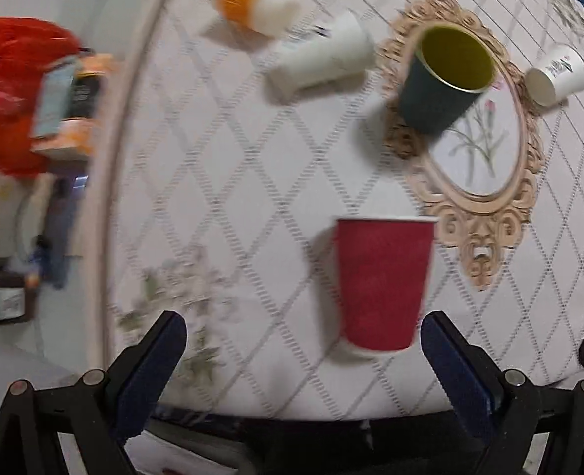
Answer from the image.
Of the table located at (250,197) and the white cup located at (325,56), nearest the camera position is the white cup.
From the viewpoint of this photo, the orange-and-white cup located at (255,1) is twenty-five centimetres away.
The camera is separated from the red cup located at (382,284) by twenty-one centimetres.
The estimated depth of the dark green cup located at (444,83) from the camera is eighteen centimetres.
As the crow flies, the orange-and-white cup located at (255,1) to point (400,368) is forty-one centimetres.
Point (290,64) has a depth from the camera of twenty-six centimetres.
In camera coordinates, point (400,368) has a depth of twenty-seven centimetres.
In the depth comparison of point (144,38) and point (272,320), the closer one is point (272,320).
